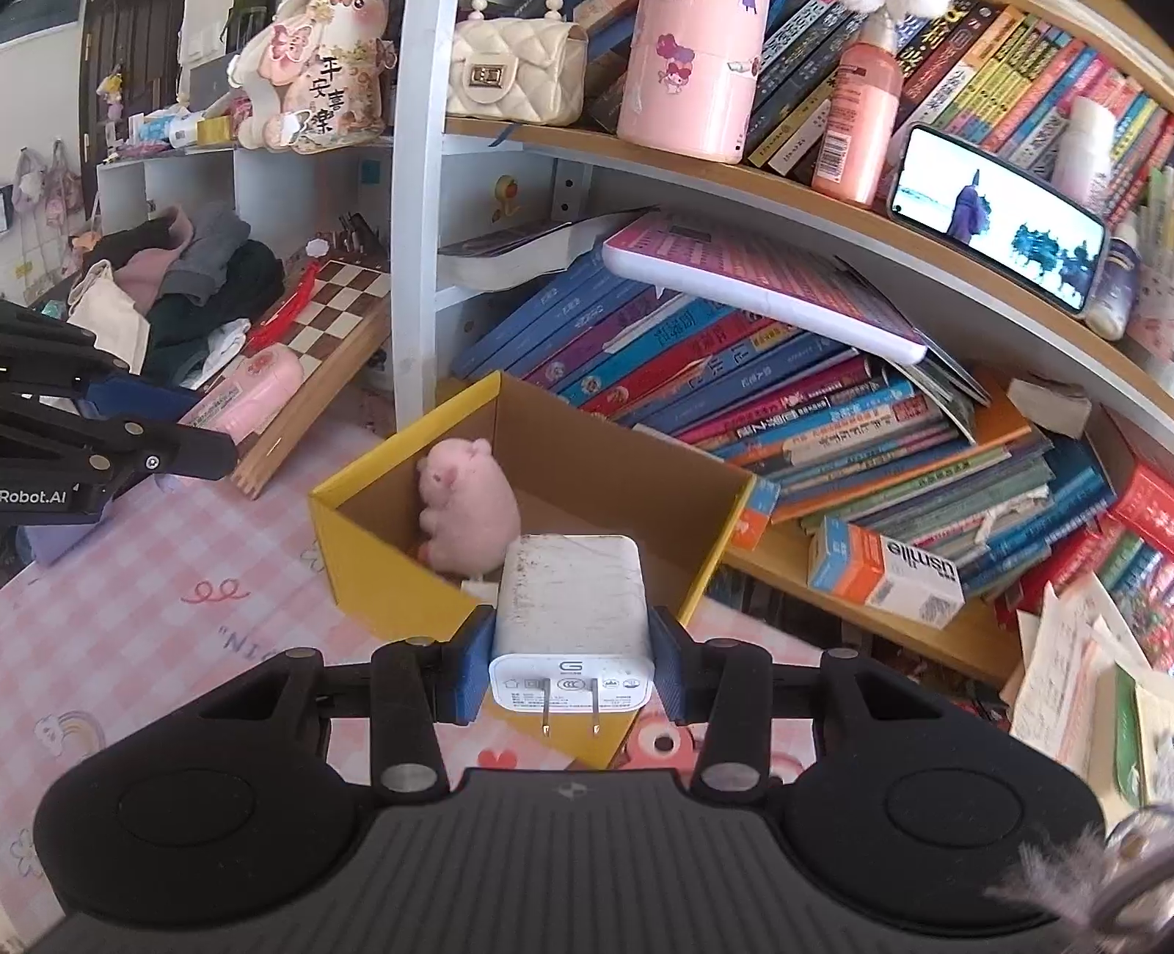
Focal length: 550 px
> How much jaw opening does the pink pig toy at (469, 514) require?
76 mm.
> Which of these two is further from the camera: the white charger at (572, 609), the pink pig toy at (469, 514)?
The pink pig toy.
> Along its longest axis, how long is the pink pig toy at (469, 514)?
108 mm.
